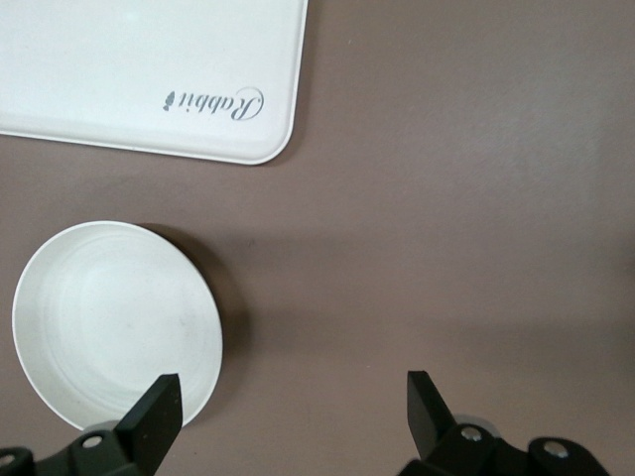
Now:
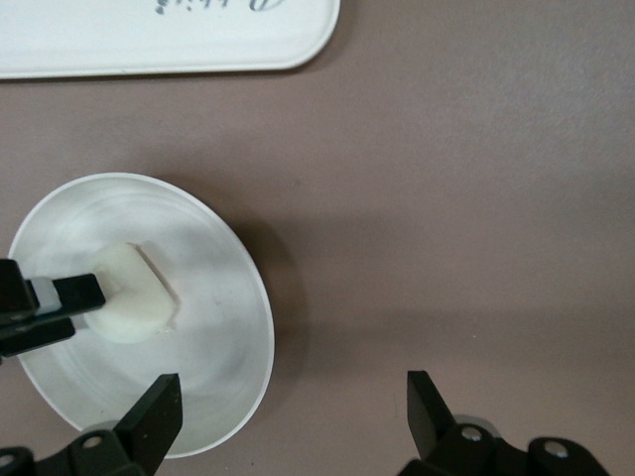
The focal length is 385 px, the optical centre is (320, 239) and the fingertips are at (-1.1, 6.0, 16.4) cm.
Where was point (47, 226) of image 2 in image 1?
[51, 258]
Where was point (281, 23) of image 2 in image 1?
[252, 131]
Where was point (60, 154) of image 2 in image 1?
[72, 200]
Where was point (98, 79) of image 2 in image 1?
[111, 149]
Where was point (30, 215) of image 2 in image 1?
[41, 248]
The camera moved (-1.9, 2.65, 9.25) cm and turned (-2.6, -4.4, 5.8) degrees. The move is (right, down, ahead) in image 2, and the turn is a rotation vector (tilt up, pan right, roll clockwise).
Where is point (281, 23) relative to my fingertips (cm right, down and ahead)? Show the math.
Match in image 1: (252, 131)
Lens distortion: small
With the camera's turn undone = (252, 131) rotated by (2.6, 4.4, -5.8) degrees = (270, 119)
Shift in y = 119 − 23 = 96 px
Pixels from centre = 119 − 239 = -120 px
Depth = (focal length × move down − pixels from centre × move ahead) ÷ shift = (385 × 2.65 − (-120) × 9.25) ÷ 96 = (1020.25 − (-1110)) ÷ 96 = 2130.25 ÷ 96 = 22.2 cm
Right of the camera ≈ -2.3 cm
Down from the camera ≈ -12.6 cm
Offset = (right, down, depth) − fingertips = (-2.3, -12.6, 22.2) − (-1.1, 6.0, 16.4) = (-1.2, -18.6, 5.8) cm
Between the fingers? no
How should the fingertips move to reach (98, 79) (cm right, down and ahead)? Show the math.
Match in image 1: (111, 149)
Lens distortion: small
With the camera's turn undone = (111, 149) rotated by (2.6, 4.4, -5.8) degrees = (137, 154)
Shift in y = 154 − 79 = 75 px
Pixels from centre = 154 − 239 = -85 px
Depth = (focal length × move down − pixels from centre × move ahead) ÷ shift = (385 × 2.65 − (-85) × 9.25) ÷ 75 = (1020.25 − (-786.25)) ÷ 75 = 1806.5 ÷ 75 = 24.1 cm
Right of the camera = (x − centre x) × depth ÷ focal length = (98 − 320) × 24.1 ÷ 385 = -13.9 cm
Down from the camera = (y − centre y) × depth ÷ focal length = (79 − 239) × 24.1 ÷ 385 = -10.0 cm
Offset = (right, down, depth) − fingertips = (-13.9, -10.0, 24.1) − (-1.1, 6.0, 16.4) = (-12.8, -16.0, 7.7) cm
Between the fingers? no
